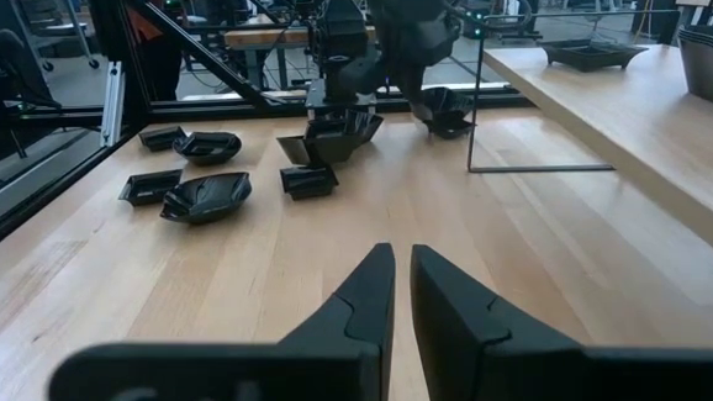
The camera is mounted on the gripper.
Ranking the spot at pixel (482,322) and the spot at pixel (374,56) by depth, the farther comes out as the spot at pixel (374,56).
From the lens, the spot at pixel (62,310) is about 321 mm away.
The spot at pixel (521,326) and the spot at pixel (458,216) sit about 363 mm from each other.
The distance of the spot at pixel (374,56) from the spot at pixel (62,310) is about 437 mm.
In camera coordinates, the spot at pixel (521,326) has a depth of 64 mm.
The distance from the camera to the spot at pixel (181,227) is 420 mm.
The direct distance between the spot at pixel (645,265) and the spot at pixel (181,227) works out to 440 mm.
For the spot at pixel (458,216) versus the spot at pixel (645,265), the deeper object is the spot at pixel (458,216).
